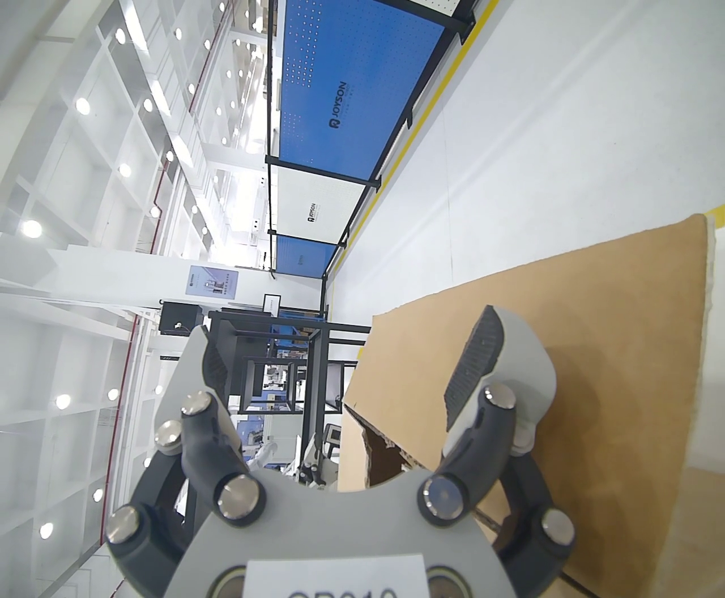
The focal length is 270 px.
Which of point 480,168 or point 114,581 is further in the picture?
point 114,581

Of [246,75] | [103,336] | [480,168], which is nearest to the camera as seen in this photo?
[480,168]

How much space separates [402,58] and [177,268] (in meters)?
3.538

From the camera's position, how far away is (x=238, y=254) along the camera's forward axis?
5842 mm

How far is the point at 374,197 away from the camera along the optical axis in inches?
113.04

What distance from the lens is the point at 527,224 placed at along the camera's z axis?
1.033m

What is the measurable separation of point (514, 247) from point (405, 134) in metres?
1.754

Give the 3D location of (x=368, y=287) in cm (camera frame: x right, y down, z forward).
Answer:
(14.4, -15.9, 287.9)

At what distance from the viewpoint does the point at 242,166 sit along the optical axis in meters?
5.509

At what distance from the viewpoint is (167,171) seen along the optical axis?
5151mm

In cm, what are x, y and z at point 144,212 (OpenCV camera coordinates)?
(-369.6, -165.6, 470.8)

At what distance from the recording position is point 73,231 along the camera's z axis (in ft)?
11.571

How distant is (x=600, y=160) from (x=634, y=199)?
18.0 centimetres

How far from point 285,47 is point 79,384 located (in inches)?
206.04

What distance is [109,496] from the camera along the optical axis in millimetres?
4385

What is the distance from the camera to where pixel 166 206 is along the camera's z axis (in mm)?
5075

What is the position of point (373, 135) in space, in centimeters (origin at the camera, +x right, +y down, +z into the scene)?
(16.6, -145.5, 229.2)

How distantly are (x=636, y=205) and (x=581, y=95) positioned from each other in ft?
1.502

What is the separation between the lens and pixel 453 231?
1514 millimetres

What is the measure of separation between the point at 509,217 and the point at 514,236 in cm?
9.6

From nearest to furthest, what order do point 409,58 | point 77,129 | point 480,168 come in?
1. point 480,168
2. point 409,58
3. point 77,129

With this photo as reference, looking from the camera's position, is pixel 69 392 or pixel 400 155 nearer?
pixel 400 155

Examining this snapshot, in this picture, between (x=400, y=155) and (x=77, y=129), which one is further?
(x=77, y=129)
